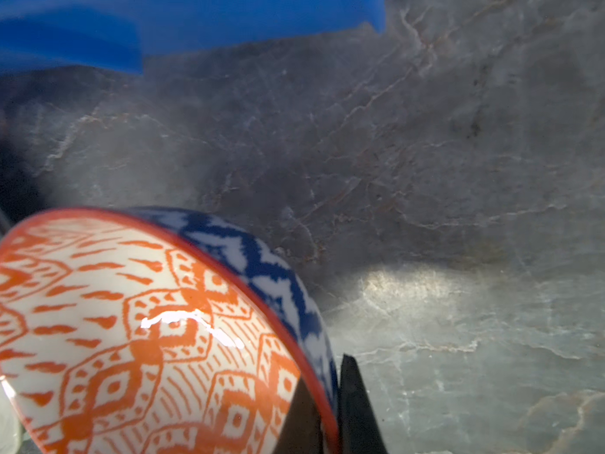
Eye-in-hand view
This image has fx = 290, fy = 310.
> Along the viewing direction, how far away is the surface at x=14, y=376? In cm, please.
11.0
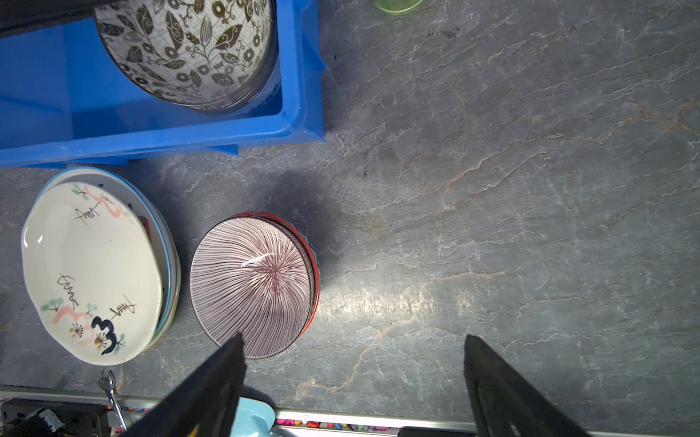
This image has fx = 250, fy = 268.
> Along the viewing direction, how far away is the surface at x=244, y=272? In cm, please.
24.7
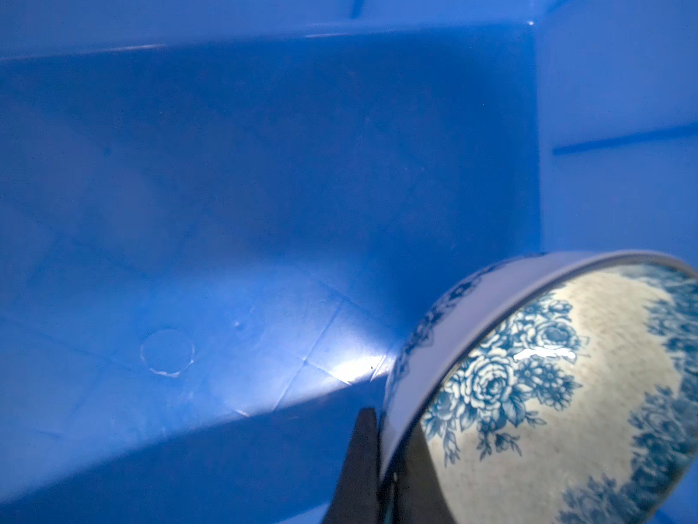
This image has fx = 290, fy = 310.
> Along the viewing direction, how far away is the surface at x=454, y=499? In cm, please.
11.5
